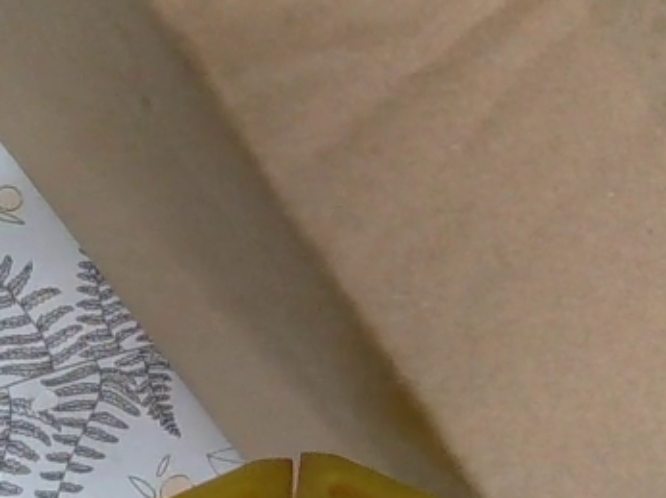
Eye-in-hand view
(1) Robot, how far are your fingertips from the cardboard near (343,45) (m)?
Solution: About 0.056 m.
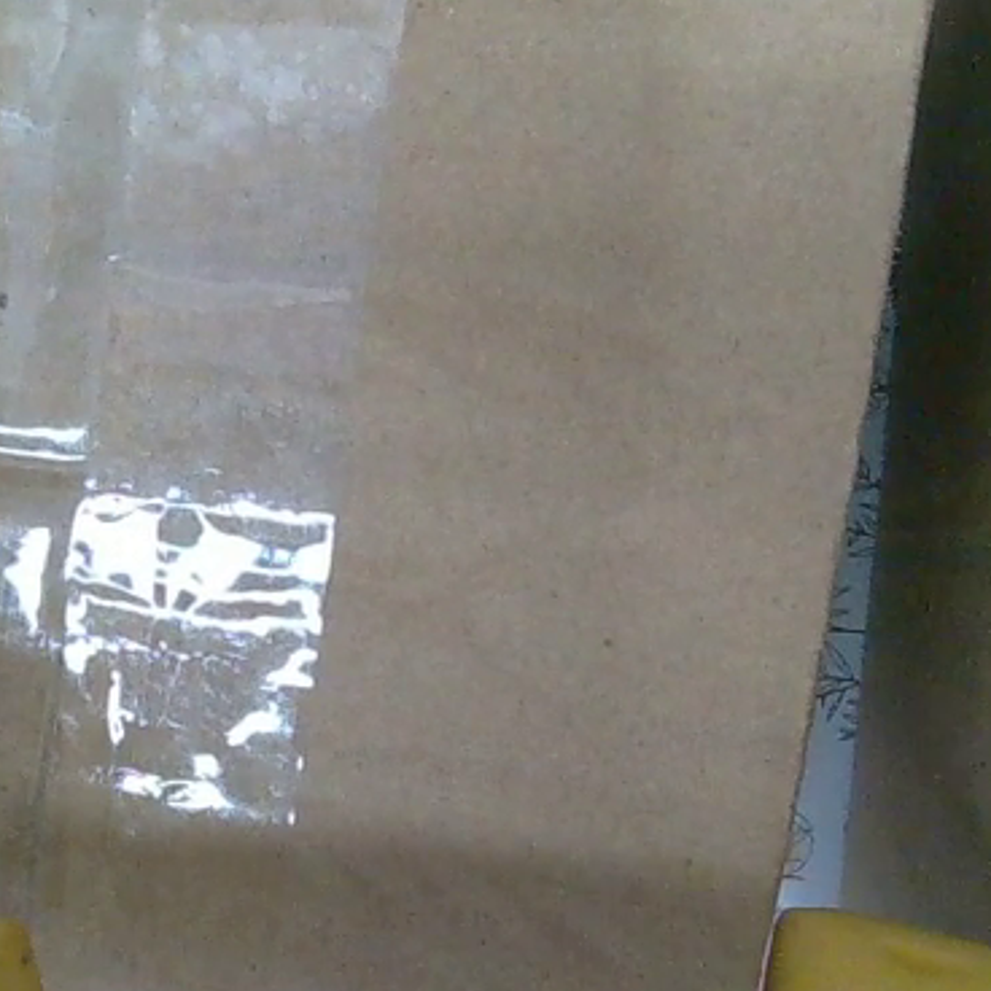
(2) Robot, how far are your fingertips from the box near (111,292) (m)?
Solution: About 0.068 m.
